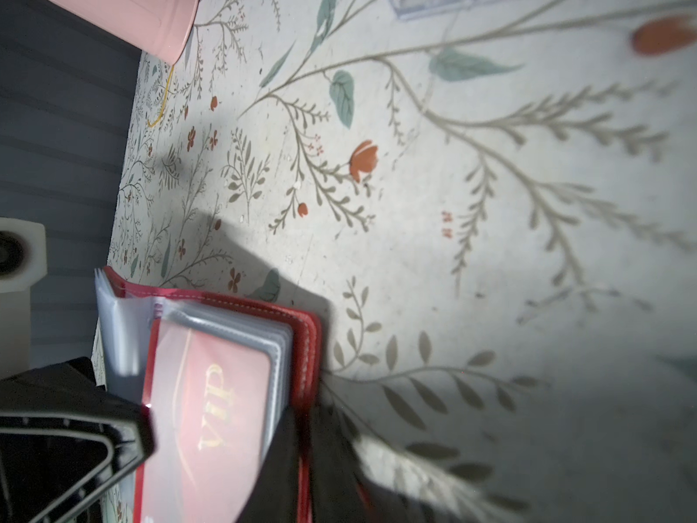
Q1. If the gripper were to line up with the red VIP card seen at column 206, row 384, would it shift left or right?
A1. Left.

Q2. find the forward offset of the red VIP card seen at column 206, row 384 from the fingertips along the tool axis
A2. 0.011 meters.

